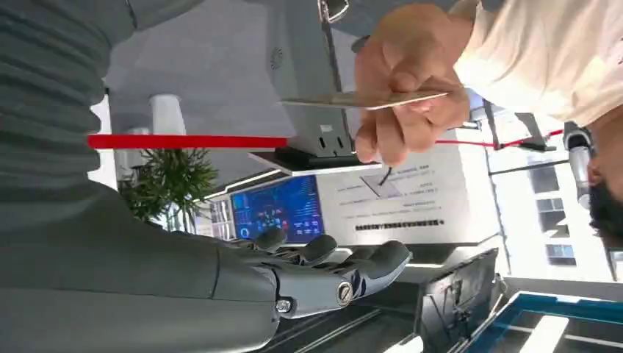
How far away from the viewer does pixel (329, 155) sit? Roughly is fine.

Close to 115 cm.

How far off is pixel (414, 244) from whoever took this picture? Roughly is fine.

377 cm, roughly.

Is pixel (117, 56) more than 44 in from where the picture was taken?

Yes

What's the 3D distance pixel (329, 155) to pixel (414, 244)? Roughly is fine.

Roughly 300 cm.

